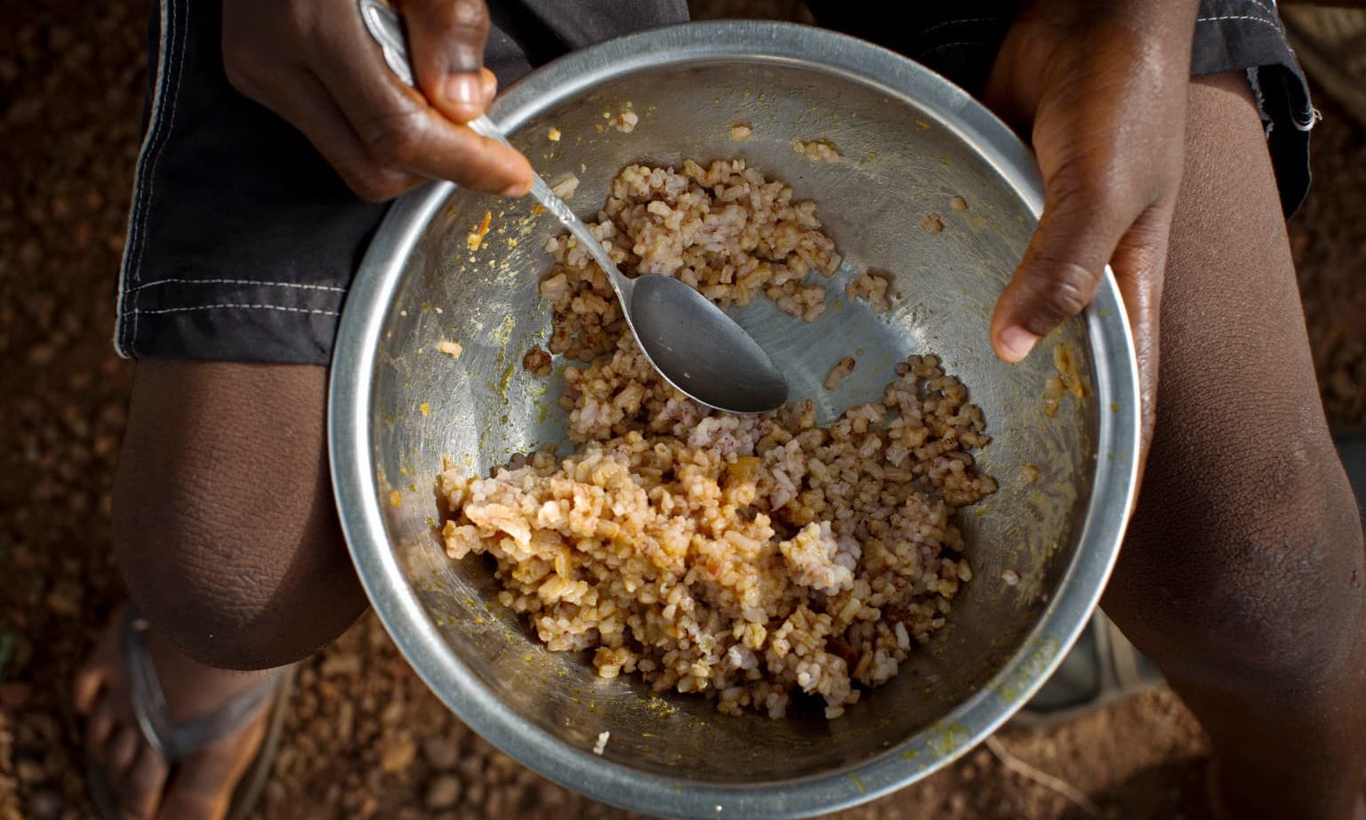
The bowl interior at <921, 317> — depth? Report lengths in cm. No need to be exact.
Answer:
53 cm
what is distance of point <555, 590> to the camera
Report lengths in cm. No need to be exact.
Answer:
48 cm
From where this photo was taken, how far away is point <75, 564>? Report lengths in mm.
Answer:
692 mm
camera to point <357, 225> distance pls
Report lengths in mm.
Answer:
497 mm
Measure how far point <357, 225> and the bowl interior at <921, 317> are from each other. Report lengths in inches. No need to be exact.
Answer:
7 in
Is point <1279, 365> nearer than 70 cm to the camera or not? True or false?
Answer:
true
